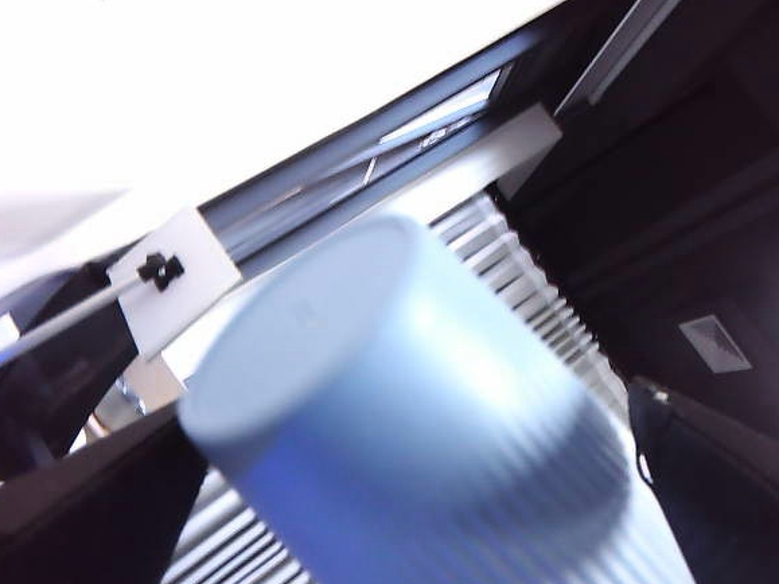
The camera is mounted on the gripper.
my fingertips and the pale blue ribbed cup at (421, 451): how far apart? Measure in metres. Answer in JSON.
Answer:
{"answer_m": 0.040}
